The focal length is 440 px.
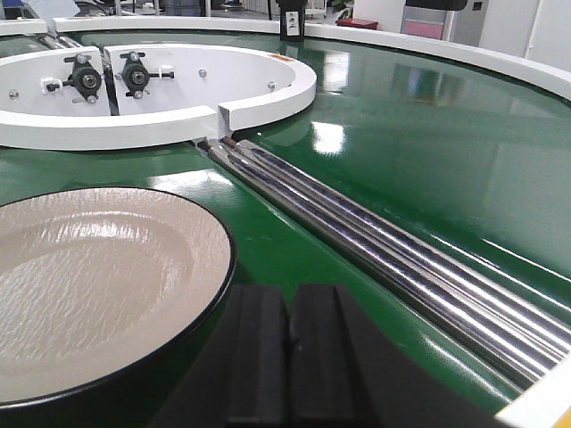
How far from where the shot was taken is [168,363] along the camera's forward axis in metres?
0.283

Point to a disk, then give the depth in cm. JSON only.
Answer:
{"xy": [97, 276], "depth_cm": 32.5}

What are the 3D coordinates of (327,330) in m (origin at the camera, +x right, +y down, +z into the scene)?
(0.009, 0.027, 0.095)

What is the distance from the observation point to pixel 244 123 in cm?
65.4

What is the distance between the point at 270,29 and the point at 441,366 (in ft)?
4.627

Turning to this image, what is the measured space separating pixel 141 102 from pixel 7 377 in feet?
3.033

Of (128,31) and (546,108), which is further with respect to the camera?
(128,31)

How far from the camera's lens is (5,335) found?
0.275m

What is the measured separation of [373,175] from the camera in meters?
0.550

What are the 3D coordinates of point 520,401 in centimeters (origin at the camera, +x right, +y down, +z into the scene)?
(11.9, 10.2, 22.9)

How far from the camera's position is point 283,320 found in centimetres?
9.7

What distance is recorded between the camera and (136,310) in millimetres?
299

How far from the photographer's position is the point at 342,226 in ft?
1.450

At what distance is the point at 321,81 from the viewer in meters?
0.945

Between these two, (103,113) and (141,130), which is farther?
(103,113)

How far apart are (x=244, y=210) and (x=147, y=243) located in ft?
0.417

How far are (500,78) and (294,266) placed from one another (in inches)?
33.53

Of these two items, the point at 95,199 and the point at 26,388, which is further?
the point at 95,199
